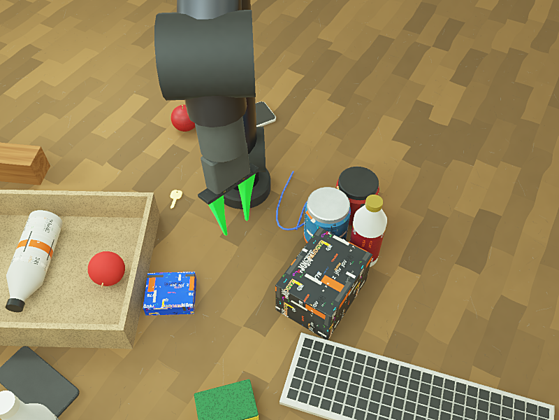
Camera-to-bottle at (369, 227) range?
38.5 inches

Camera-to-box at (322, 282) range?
37.3 inches

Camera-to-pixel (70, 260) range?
42.7 inches

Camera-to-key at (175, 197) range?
46.6 inches

